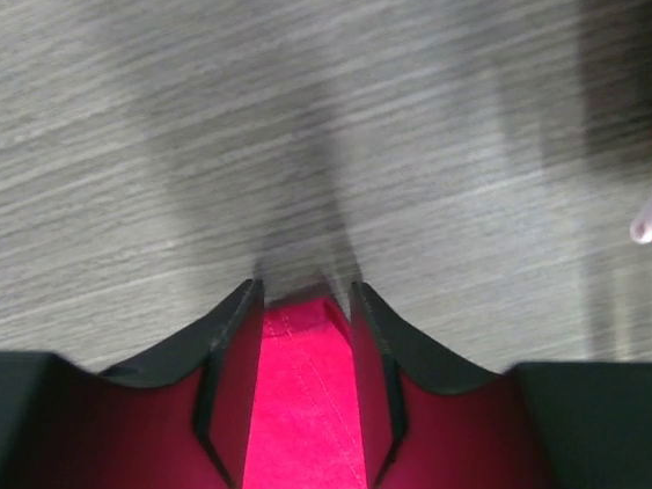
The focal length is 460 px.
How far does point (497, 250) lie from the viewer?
0.15m

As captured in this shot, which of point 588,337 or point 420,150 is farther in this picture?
point 588,337

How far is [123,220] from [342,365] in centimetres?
9.0

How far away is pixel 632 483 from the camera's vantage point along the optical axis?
0.100 ft

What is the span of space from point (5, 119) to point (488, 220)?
15.2 cm

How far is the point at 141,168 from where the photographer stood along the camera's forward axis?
0.14 m

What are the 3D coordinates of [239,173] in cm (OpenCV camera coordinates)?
(-2.7, -2.2, 13.9)

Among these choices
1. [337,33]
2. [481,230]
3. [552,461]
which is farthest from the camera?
[481,230]

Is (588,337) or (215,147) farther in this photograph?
(588,337)

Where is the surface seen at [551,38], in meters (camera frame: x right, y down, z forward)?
(0.062, -0.057, 0.125)

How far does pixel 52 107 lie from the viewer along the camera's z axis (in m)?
0.13

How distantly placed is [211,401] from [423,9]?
0.11m

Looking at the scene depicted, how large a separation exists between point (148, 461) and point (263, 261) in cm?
9.6

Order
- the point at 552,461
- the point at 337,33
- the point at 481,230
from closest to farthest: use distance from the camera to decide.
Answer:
the point at 552,461
the point at 337,33
the point at 481,230

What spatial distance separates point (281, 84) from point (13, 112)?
0.08m

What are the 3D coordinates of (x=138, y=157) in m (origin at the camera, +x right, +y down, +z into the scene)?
(-0.058, -0.027, 0.137)

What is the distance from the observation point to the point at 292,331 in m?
0.16

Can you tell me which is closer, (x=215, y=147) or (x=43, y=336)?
(x=215, y=147)

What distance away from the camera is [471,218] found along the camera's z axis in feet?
0.47

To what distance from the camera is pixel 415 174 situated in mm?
139

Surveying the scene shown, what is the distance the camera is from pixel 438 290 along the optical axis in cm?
15.3

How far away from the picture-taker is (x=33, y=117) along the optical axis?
13.3 cm

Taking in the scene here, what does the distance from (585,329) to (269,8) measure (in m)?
0.15
